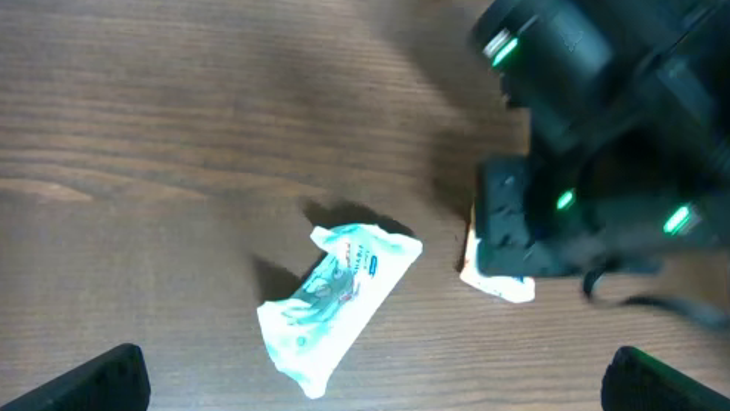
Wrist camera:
[request] The point at (x=652, y=22) is how far from the camera, in centimeters?
[reply] 14.7 cm
[request] How far is the point at (x=504, y=396) from me, looking through this camera, in centimeters?
[reply] 34.5 cm
[request] What's the depth of the point at (x=384, y=136) in this frame, in centimeters?
[reply] 38.0 cm
